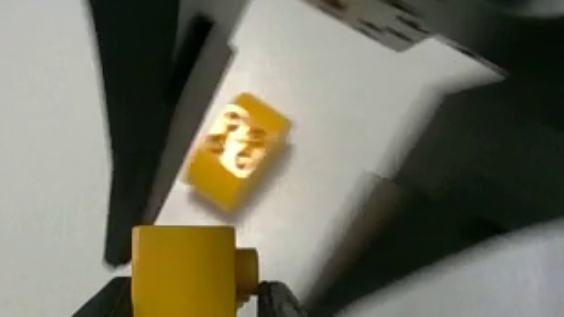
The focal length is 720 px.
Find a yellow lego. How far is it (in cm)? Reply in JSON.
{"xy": [233, 156], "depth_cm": 38.1}
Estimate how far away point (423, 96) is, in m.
0.42
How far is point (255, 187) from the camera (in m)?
0.42
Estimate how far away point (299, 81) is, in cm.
43.2
